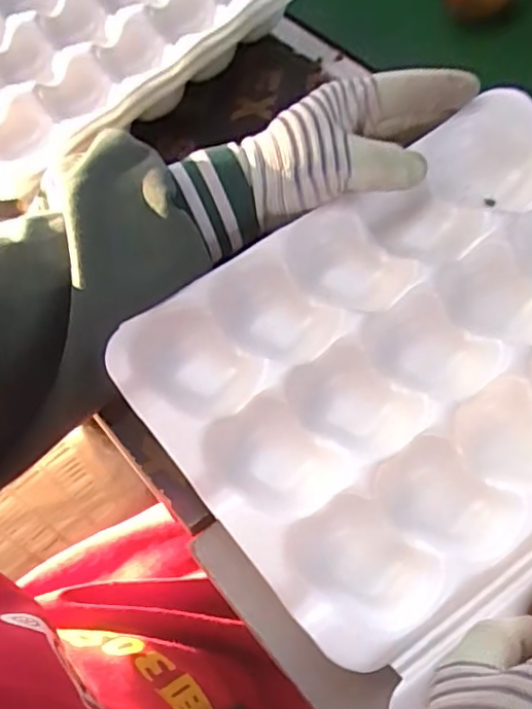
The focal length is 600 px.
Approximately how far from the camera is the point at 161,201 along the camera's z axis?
0.32 meters

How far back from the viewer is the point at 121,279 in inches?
12.92

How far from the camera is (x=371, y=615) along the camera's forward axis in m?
0.26

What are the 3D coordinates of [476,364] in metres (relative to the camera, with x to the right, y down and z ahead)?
(0.111, 0.010, 0.336)

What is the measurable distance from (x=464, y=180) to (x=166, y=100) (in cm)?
20.5

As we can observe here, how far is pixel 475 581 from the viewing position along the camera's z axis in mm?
267

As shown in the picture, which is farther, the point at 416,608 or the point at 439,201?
the point at 439,201

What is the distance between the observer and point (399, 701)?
0.23 meters

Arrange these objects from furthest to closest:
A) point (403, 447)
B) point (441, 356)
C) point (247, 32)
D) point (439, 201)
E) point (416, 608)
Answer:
point (247, 32) > point (439, 201) > point (441, 356) > point (403, 447) > point (416, 608)

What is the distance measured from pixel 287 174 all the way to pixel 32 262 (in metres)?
0.15

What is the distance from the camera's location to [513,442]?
0.31m

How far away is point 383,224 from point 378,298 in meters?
0.06

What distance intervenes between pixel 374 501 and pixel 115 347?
15.5 centimetres

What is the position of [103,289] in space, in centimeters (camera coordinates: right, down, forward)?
(-8.6, -3.0, 32.4)

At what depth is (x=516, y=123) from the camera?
395mm

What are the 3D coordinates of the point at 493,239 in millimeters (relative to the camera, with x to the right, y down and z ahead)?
(127, -59, 374)

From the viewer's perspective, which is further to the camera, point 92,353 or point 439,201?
point 439,201

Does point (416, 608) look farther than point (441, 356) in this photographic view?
No

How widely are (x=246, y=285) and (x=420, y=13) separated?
0.52 metres

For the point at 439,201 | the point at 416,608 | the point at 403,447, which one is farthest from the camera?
the point at 439,201

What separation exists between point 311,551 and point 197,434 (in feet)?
0.27

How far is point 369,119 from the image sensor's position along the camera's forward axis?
0.38 meters

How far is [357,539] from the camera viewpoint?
0.28m
